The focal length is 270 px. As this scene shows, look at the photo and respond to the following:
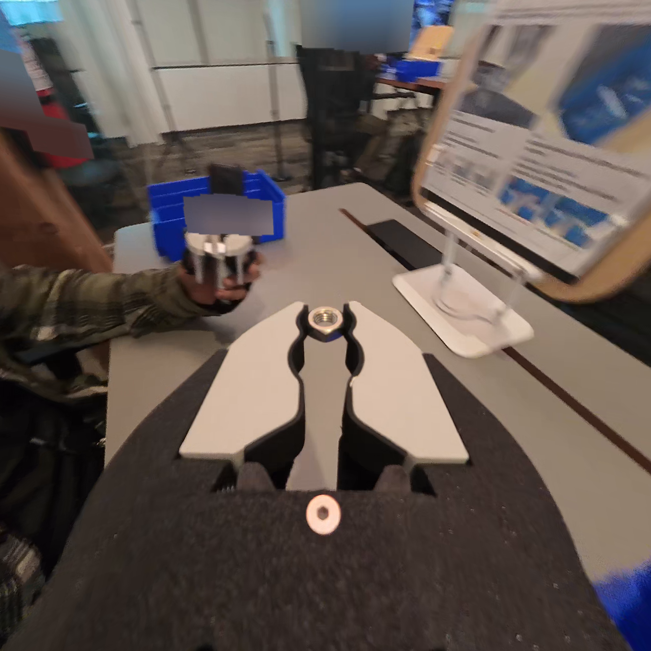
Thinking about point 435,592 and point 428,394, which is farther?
point 428,394

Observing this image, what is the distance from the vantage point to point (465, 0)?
4607 mm

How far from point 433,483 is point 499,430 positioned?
25mm

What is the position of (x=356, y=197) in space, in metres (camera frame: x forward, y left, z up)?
(0.865, -0.099, 0.406)

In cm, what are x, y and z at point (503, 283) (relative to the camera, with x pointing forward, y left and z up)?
(56.8, -37.1, 8.6)

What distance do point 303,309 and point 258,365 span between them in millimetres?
39

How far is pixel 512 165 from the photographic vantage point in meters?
0.342

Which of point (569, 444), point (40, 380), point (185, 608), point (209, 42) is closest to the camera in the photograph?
point (185, 608)

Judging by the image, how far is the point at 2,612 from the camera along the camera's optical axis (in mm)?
272

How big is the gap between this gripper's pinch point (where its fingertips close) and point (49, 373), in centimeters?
69.7

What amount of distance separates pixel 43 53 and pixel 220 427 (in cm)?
457.7

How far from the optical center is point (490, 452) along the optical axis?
0.064m

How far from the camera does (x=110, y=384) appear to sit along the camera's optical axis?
40.7 centimetres

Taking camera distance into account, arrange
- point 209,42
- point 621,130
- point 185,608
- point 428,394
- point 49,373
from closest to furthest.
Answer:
point 185,608, point 428,394, point 621,130, point 49,373, point 209,42

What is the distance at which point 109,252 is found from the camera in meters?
2.007

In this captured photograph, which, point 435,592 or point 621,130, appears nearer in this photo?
point 435,592

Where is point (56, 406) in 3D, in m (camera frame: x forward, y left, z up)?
(0.409, 0.402, -0.121)

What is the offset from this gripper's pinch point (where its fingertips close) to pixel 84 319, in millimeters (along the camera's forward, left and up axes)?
(294, 386, 0)

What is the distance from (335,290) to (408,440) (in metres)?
0.499

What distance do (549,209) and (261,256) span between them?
14.32 inches

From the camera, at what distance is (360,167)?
2.464m

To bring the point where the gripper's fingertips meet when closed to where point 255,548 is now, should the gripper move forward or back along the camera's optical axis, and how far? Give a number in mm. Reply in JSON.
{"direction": "back", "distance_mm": 99}

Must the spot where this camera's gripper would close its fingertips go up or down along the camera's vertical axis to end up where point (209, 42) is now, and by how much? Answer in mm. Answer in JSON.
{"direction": "up", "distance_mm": 3844}

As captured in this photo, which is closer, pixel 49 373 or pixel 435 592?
pixel 435 592

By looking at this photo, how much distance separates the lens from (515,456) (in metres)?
0.063

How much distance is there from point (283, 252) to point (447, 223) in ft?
1.211

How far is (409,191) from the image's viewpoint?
2.672 metres
